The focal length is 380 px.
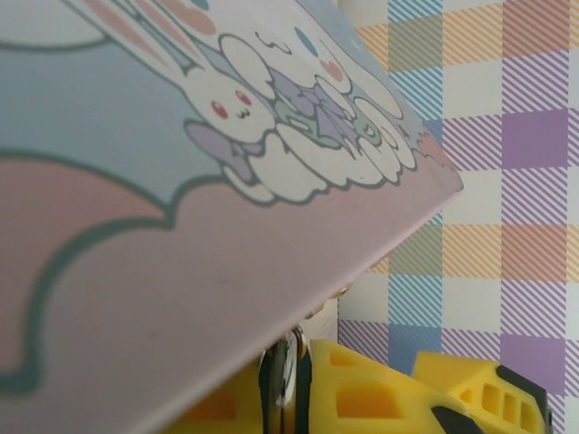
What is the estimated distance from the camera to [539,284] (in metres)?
0.601

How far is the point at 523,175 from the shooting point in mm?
607

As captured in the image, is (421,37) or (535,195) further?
(421,37)

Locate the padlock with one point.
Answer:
(285, 372)

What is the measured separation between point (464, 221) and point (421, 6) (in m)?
0.375

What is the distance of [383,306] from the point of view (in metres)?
0.683

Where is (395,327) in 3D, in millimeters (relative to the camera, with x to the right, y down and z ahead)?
(187, 195, 675)

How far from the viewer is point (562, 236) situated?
0.589 metres

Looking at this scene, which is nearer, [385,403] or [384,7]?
[385,403]

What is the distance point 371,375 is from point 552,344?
0.676m

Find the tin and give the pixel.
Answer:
(170,181)

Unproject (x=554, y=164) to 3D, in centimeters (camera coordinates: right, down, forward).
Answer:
(40.7, -8.1, 59.3)

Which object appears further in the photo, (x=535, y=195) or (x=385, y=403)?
(x=535, y=195)

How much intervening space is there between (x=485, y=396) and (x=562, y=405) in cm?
60.0

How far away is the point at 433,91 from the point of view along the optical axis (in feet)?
2.147

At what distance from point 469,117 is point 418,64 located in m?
0.126

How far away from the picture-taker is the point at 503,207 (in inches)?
24.34

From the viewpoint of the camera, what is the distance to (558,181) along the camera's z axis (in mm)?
591

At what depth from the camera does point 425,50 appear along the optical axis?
0.658 meters
